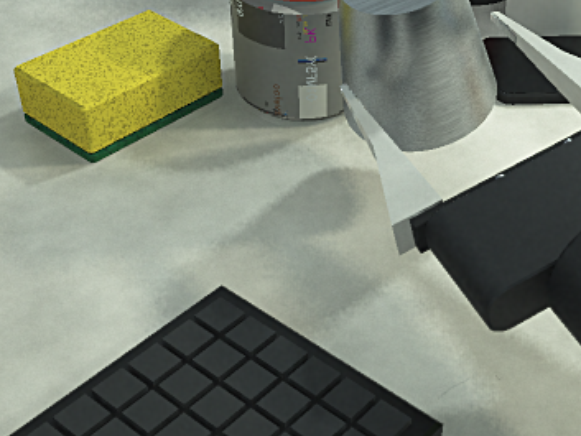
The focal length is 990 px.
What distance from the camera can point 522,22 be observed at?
26.92 inches

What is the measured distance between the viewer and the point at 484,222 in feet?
1.288

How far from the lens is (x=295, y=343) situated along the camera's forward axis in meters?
0.442

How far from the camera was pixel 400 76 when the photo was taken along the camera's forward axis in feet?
1.545

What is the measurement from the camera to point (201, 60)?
1.966 ft
